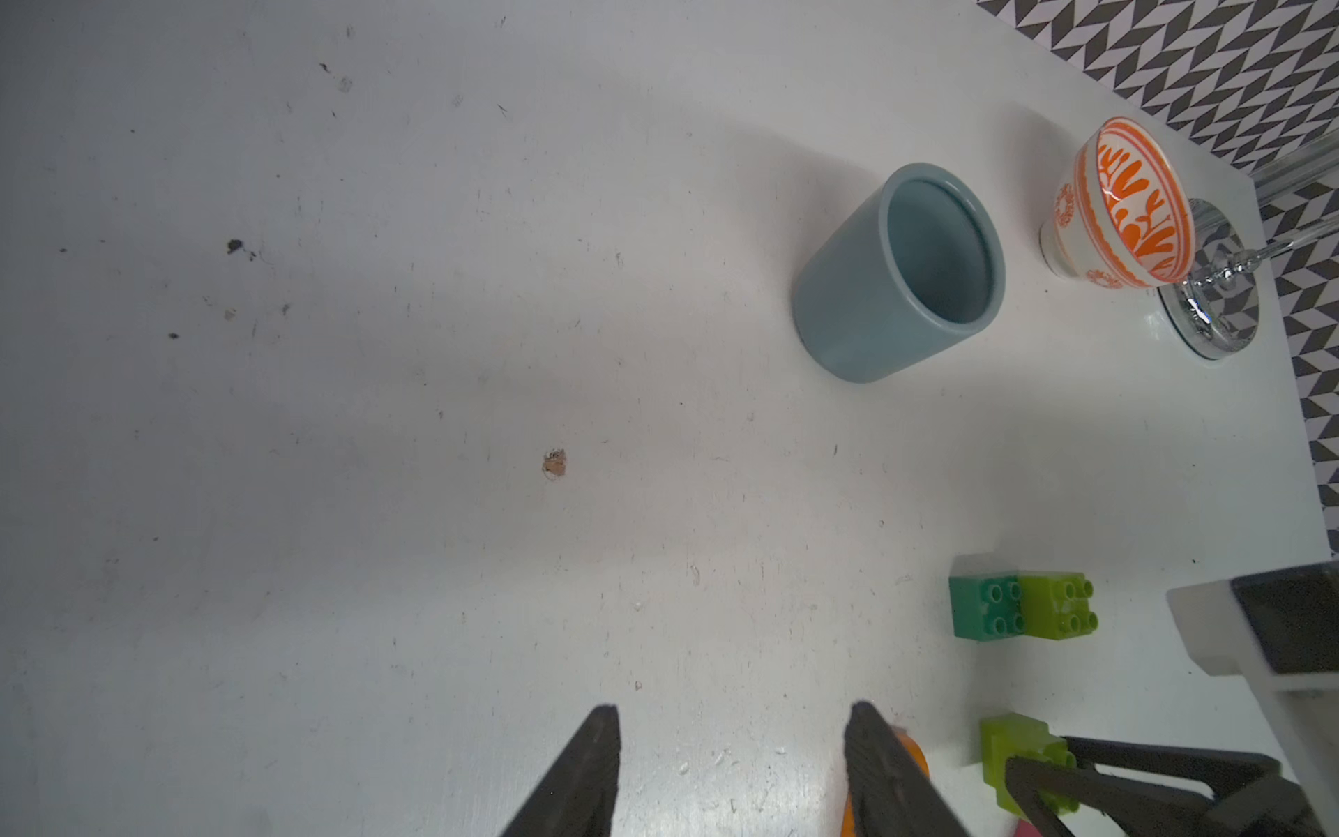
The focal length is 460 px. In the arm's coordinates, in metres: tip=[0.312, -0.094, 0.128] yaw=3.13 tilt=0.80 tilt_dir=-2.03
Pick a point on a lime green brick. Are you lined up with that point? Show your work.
Lime green brick: at (1057, 617)
Going straight down, the gripper lands at: (601, 639)
Error right in the image ≈ 0.239 m
Error up in the image ≈ 0.003 m
Image right, in the arm's axes = (cos(yaw), sin(yaw)) = (cos(3.13), sin(3.13)) = (-1.000, 0.012)
Image up, in the arm's axes = (-sin(yaw), cos(yaw)) = (-0.012, -1.000)
Move = error right * image right + error up * image up = 0.239 * (-1.000, 0.012) + 0.003 * (-0.012, -1.000) = (-0.239, 0.000) m
Target = tip + move = (0.312, -0.094) + (-0.239, 0.000) = (0.073, -0.094) m
Length of the move = sqrt((-0.239)^2 + 0.000^2) = 0.239 m
Lined up (within 0.02 m)? 0.239 >= 0.02, so no
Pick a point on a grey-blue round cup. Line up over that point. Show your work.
Grey-blue round cup: at (899, 289)
Going straight down, the gripper lands at: (601, 639)
Error right in the image ≈ 0.102 m
Error up in the image ≈ 0.134 m
Image right, in the arm's axes = (cos(yaw), sin(yaw)) = (cos(3.13), sin(3.13)) = (-1.000, 0.012)
Image up, in the arm's axes = (-sin(yaw), cos(yaw)) = (-0.012, -1.000)
Move = error right * image right + error up * image up = 0.102 * (-1.000, 0.012) + 0.134 * (-0.012, -1.000) = (-0.104, -0.133) m
Target = tip + move = (0.312, -0.094) + (-0.104, -0.133) = (0.208, -0.227) m
Length of the move = sqrt((-0.104)^2 + (-0.133)^2) = 0.169 m
Lined up to begin with (within 0.02 m)? 0.169 >= 0.02, so no
